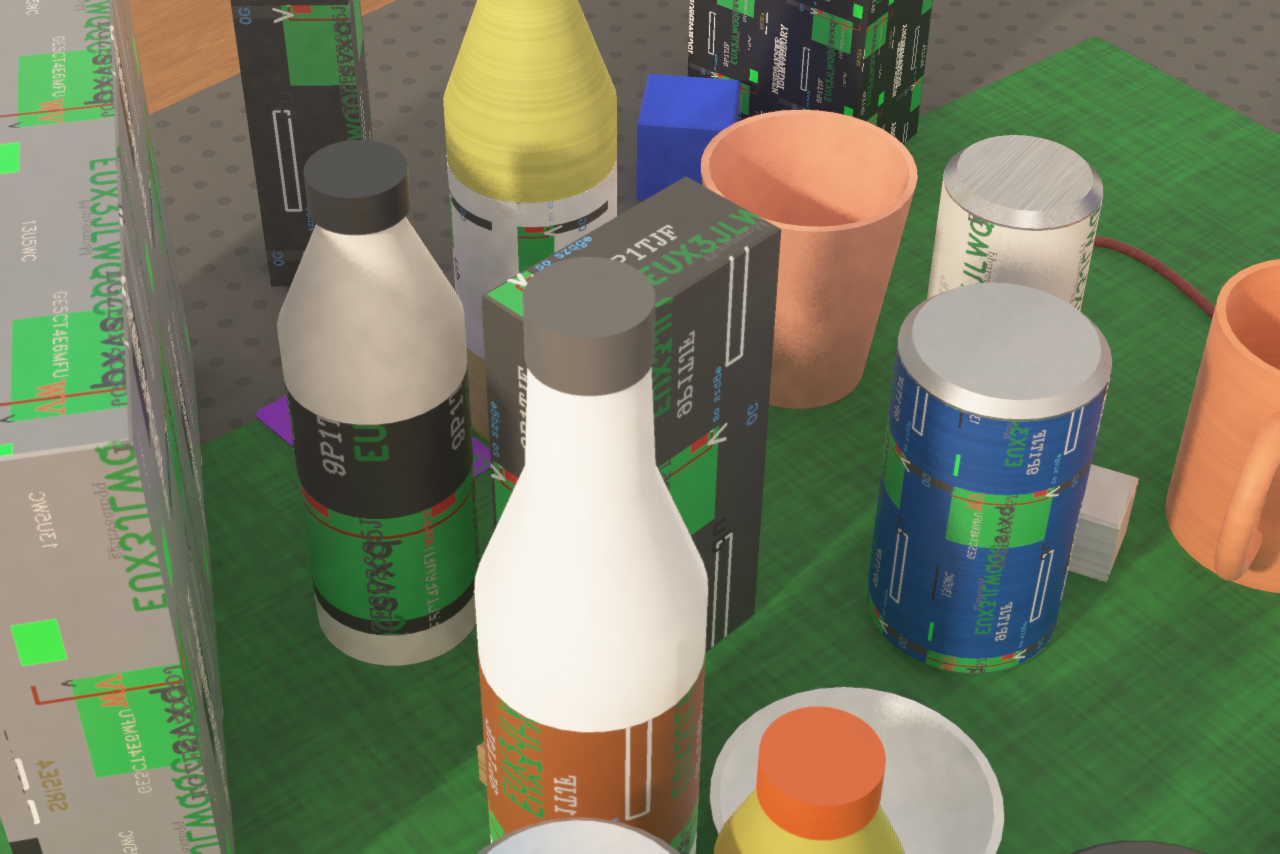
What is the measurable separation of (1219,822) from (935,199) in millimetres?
346

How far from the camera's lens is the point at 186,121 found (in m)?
0.93

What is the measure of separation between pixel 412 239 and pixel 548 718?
161mm

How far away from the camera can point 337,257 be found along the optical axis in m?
0.57

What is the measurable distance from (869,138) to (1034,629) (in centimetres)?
20.6

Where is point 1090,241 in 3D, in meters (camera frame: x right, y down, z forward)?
(0.150, -0.062, 0.659)

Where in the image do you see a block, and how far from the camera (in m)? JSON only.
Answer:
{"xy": [680, 127], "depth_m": 0.848}

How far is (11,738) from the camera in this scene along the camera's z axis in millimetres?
499

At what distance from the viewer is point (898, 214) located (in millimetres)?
714

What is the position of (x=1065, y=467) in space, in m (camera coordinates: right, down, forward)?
(0.131, 0.012, 0.608)

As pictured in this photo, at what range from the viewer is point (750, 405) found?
61.5 cm

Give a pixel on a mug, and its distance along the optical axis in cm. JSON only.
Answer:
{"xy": [1234, 438], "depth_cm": 67.0}

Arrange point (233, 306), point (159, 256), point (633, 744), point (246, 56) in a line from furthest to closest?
point (233, 306)
point (246, 56)
point (159, 256)
point (633, 744)

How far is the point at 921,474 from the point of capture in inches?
24.33

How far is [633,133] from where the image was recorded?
92.2 centimetres

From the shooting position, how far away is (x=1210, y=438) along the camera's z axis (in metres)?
0.68

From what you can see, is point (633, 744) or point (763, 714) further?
point (763, 714)

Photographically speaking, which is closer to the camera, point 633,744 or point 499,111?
point 633,744

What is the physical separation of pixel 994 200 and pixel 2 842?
0.38m
